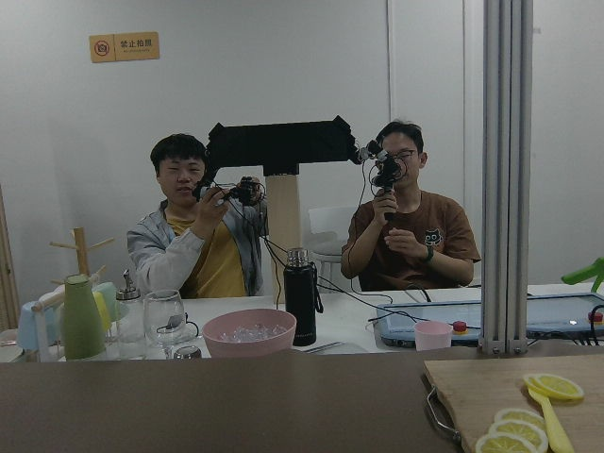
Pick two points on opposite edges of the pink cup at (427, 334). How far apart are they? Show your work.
True size ≈ 6.8 cm
Opposite edges: (415, 336), (451, 333)
Apparent size = √((451 - 415)² + (336 - 333)²) = 36 px
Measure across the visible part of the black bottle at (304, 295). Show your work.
True size ≈ 7.8 cm
Opposite edges: (285, 299), (318, 293)
Apparent size = √((318 - 285)² + (299 - 293)²) = 34 px
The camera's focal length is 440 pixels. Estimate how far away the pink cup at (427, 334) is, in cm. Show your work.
Depth = focal length · true size / apparent size = 440 · 6.8 / 36 = 83.1 cm
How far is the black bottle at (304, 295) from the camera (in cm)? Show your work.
Depth = focal length · true size / apparent size = 440 · 7.8 / 34 = 100.9 cm
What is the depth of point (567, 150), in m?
2.546
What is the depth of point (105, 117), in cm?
261.8
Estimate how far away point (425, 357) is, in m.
0.706
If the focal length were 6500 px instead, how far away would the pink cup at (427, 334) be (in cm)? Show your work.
Depth = focal length · true size / apparent size = 6500 · 6.8 / 36 = 1227.8 cm
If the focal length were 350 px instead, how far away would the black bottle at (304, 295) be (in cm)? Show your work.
Depth = focal length · true size / apparent size = 350 · 7.8 / 34 = 80.3 cm
